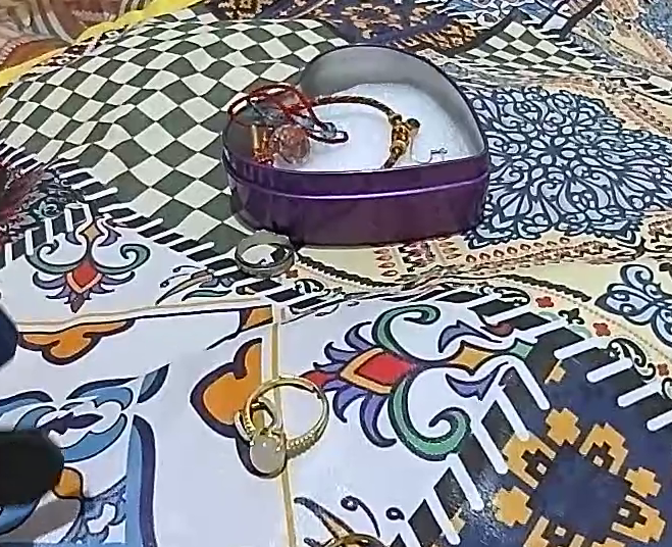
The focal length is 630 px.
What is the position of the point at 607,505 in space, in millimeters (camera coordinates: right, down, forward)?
(61, 50, 126)

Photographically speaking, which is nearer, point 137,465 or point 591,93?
point 137,465

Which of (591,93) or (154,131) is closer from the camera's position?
(154,131)

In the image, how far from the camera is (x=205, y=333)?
0.670ft

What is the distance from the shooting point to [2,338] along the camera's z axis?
13.3 centimetres

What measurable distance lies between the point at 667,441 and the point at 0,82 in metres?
0.475

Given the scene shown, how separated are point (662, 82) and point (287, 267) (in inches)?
10.57

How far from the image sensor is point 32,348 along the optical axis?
0.200 m

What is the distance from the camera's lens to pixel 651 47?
0.474 meters

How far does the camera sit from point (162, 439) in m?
0.138

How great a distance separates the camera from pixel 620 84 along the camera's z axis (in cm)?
33.0

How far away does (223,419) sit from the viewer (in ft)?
0.471

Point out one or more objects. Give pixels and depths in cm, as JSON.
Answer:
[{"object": "purple heart-shaped tin", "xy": [361, 188], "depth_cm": 22.2}]

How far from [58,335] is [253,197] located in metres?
0.087

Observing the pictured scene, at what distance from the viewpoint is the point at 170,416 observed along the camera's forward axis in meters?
0.144

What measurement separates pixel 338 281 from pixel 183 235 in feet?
0.225

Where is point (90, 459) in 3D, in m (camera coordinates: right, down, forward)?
(-0.057, 0.040, 0.133)

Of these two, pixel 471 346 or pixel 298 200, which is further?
pixel 298 200
